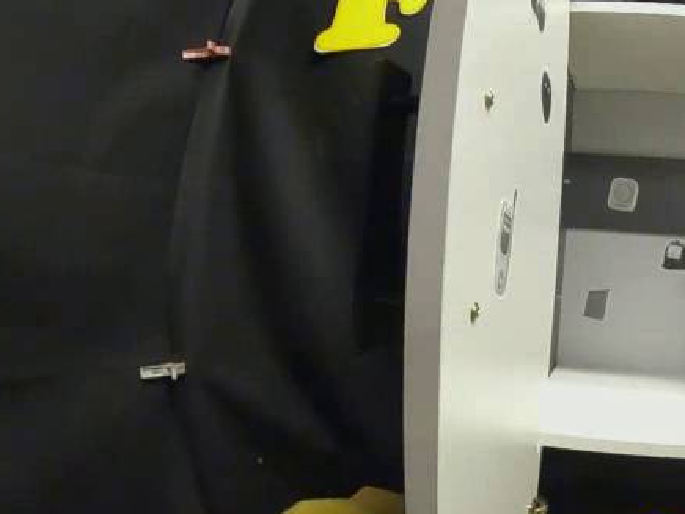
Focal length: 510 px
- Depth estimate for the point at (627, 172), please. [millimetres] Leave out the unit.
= 592
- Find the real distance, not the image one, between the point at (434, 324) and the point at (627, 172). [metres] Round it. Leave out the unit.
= 0.56
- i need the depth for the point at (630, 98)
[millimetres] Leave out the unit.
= 589
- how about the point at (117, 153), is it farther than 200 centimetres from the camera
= no
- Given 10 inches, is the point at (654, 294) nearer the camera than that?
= no
